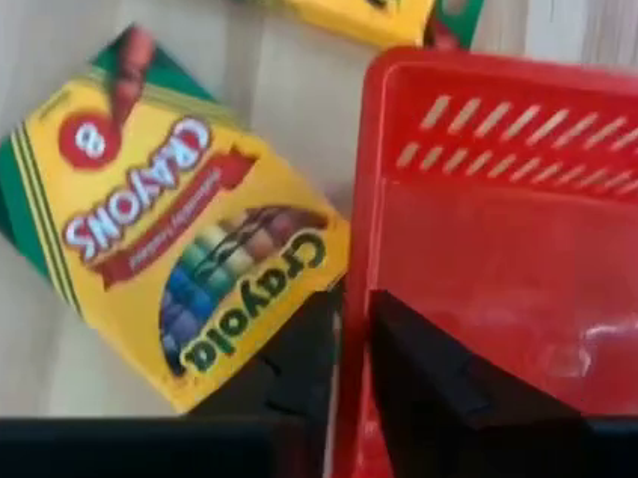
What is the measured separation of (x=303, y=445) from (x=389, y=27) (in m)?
0.131

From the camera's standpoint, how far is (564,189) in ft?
0.504

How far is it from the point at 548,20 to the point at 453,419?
0.154 m

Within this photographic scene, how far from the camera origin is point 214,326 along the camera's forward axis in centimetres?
13.7

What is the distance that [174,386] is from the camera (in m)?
0.135

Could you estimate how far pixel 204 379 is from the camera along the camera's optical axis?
0.136 metres

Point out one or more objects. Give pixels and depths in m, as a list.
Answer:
- crayon box (168, 261): 0.138 m

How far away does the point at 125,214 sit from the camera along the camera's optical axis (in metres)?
0.138

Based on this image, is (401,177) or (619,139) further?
(401,177)

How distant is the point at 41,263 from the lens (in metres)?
0.137

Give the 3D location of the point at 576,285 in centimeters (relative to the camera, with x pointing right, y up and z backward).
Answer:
(8.2, -1.5, -15.6)

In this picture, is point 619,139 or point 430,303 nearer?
point 619,139

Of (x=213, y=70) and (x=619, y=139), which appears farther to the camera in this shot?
(x=213, y=70)

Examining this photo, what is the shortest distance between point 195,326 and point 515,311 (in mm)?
97

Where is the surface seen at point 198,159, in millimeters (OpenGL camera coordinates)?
(-35, 23, -142)

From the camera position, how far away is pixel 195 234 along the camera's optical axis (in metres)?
0.139

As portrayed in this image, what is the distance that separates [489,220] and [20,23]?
0.522 feet

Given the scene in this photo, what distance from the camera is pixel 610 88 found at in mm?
106
